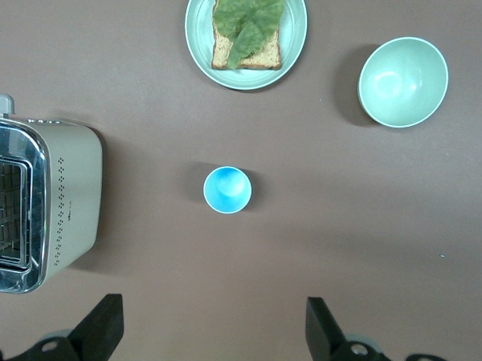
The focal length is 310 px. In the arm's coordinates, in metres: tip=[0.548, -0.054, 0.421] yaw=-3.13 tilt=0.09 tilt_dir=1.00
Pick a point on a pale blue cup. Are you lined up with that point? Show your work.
Pale blue cup: at (227, 186)
Where the gripper would land: (240, 192)
Offset right in the image ≈ -0.024 m
Offset up in the image ≈ 0.011 m
Image right, in the arm's axes = (cos(yaw), sin(yaw)) = (cos(-3.13), sin(-3.13)) = (-1.000, -0.012)
Image up, in the arm's axes = (-sin(yaw), cos(yaw)) = (0.012, -1.000)
Move = offset right × image right + offset up × image up = -0.024 × (-1.000, -0.012) + 0.011 × (0.012, -1.000) = (0.024, -0.011) m
Goal = tip + move = (0.548, -0.054) + (0.024, -0.011) = (0.572, -0.065) m
Length of the move = √(0.024² + (-0.011)²) = 0.026 m
Lined up (within 0.02 m)? 0.026 ≥ 0.02, so no
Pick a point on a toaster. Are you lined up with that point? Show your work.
Toaster: at (38, 166)
Where the gripper would land: (240, 192)
Offset right in the image ≈ -0.260 m
Offset up in the image ≈ 0.064 m
Image right, in the arm's axes = (cos(yaw), sin(yaw)) = (cos(-3.13), sin(-3.13)) = (-1.000, -0.012)
Image up, in the arm's axes = (-sin(yaw), cos(yaw)) = (0.012, -1.000)
Move = offset right × image right + offset up × image up = -0.260 × (-1.000, -0.012) + 0.064 × (0.012, -1.000) = (0.261, -0.061) m
Goal = tip + move = (0.548, -0.054) + (0.261, -0.061) = (0.809, -0.115) m
Length of the move = √(0.261² + (-0.061)²) = 0.268 m
Lined up (within 0.02 m)? 0.268 ≥ 0.02, so no
